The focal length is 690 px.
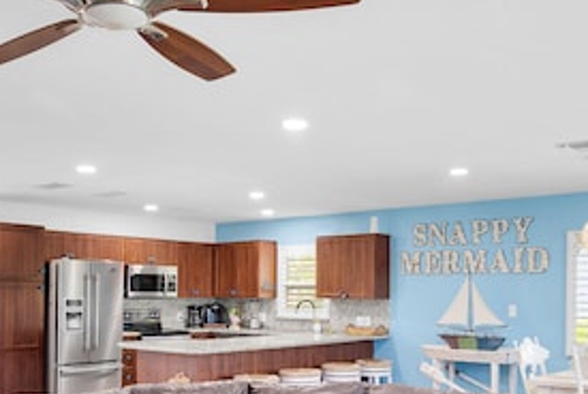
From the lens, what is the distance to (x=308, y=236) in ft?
30.5

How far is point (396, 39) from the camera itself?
2.99 meters

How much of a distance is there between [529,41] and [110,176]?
4.35 m

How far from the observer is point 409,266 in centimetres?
816

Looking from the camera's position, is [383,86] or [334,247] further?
[334,247]

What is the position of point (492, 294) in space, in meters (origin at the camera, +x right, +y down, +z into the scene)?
(2.19, 1.07, 7.35)

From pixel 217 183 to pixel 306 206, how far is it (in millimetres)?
1916

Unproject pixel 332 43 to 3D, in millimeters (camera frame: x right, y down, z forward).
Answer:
(171, -635, 3045)

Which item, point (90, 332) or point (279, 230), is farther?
point (279, 230)

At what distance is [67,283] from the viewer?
7.76 m

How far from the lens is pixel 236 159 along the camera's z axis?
551 cm

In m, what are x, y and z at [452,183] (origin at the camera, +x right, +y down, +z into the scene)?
(1.49, -0.11, 6.46)

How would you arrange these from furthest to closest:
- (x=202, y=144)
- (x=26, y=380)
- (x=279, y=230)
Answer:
(x=279, y=230) > (x=26, y=380) > (x=202, y=144)

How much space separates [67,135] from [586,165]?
3.93 meters

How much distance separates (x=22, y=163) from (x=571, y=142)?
167 inches

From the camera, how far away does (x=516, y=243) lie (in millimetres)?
7273

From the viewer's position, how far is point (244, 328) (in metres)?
9.78

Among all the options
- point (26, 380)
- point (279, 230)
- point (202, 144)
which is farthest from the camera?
point (279, 230)

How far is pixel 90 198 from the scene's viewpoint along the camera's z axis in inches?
311

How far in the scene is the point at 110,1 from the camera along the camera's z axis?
6.60 feet

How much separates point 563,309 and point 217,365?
11.6ft

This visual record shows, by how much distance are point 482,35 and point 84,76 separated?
1921mm

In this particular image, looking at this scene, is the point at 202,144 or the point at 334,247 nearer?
the point at 202,144
